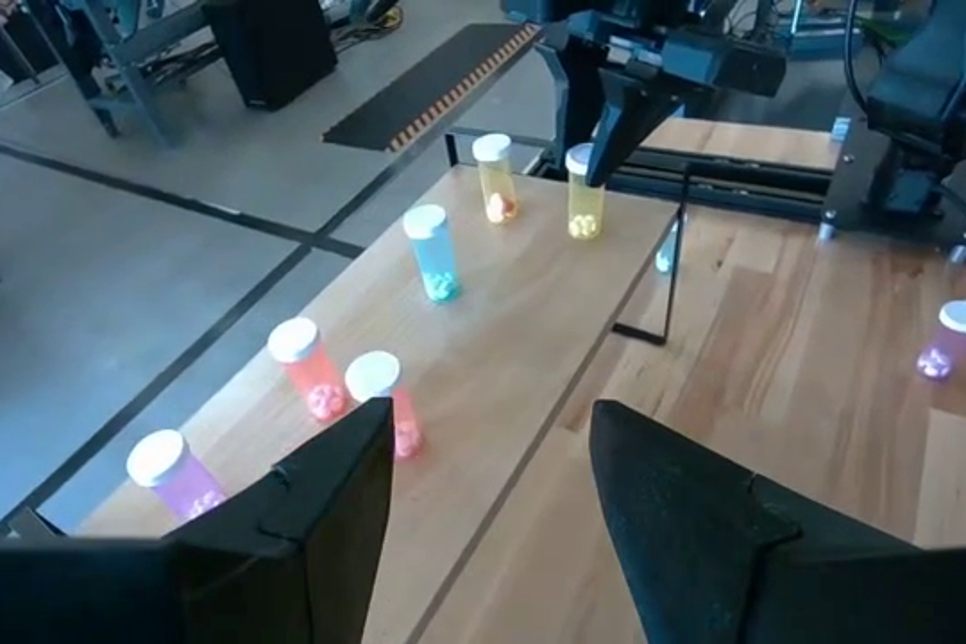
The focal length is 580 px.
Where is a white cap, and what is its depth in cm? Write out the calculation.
Location: (372, 369)
Endpoints: (345, 382), (399, 367)
Apparent size = √((399 - 345)² + (382 - 367)²) = 56 px
True size ≈ 2.6 cm
Depth = focal length × true size / apparent size = 580 × 2.6 / 56 = 26.9 cm
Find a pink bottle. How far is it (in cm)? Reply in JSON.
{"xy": [167, 471], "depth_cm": 25.4}
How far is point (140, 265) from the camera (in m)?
2.42
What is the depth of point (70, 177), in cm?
319.6
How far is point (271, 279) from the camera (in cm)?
216.2
